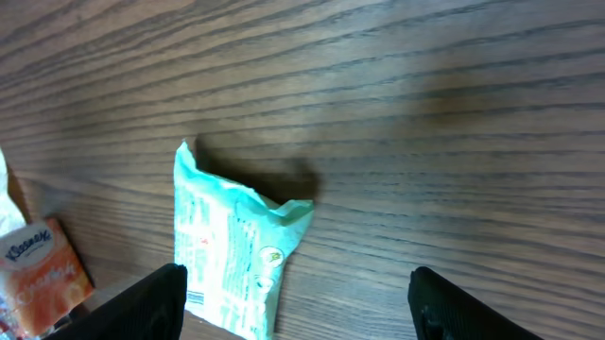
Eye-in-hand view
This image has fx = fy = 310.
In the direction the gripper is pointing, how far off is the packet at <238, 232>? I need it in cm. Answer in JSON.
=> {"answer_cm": 5.3}
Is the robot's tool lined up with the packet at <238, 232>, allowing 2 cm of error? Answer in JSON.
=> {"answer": false}
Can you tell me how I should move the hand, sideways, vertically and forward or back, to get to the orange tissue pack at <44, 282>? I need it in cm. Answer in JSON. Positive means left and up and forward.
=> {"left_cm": 19.7, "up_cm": -10.6, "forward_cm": 10.3}
